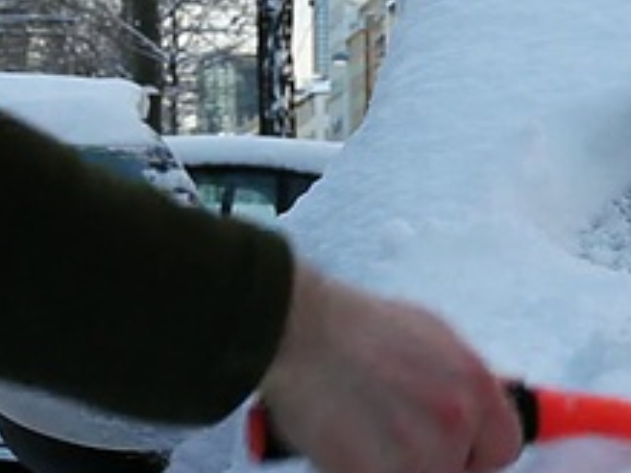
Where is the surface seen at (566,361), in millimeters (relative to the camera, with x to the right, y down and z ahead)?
(189, 94, 1454)

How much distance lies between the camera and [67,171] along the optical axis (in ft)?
3.55

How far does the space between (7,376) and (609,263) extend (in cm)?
75

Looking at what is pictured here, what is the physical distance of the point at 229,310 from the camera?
3.59 ft

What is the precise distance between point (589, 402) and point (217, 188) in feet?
19.7

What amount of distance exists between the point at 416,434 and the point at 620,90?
2.32ft

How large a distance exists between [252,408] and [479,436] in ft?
0.48

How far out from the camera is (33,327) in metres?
1.07

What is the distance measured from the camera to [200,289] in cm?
109

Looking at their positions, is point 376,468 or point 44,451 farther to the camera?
point 44,451

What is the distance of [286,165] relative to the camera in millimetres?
7198

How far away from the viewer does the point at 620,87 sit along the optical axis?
5.90ft

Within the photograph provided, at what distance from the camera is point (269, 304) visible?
3.63 ft

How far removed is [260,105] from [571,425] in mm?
14756

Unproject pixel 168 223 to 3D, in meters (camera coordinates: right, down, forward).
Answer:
(-0.08, -0.01, 1.09)

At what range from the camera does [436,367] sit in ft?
3.88

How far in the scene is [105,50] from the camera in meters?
31.8

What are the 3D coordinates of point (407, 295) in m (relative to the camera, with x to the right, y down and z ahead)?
(0.07, 0.05, 1.50)

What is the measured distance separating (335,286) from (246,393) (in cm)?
9
